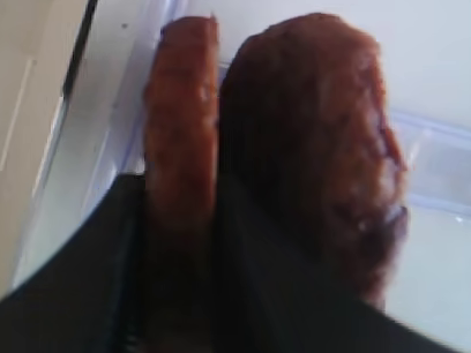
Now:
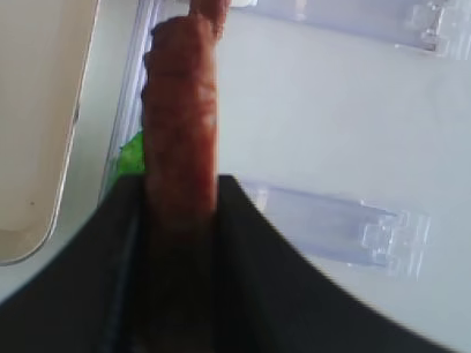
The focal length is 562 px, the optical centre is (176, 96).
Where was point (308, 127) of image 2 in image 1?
hidden
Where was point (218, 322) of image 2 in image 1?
on the gripper
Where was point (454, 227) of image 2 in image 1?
out of view
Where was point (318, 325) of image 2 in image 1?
on the gripper
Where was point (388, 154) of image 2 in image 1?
hidden
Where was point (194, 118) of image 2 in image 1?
moved
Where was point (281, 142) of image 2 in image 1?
hidden
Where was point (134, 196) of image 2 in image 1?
on the gripper
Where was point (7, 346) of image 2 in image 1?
on the gripper
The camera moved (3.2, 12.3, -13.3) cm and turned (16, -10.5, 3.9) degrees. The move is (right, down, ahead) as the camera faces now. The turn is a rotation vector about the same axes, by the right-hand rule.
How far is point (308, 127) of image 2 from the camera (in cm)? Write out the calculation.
Match in image 1: hidden, so can't triangulate
Depth ≈ 31.4 cm
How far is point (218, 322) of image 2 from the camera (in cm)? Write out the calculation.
Match in image 1: it moves with the camera, so can't triangulate
Depth ≈ 9.8 cm
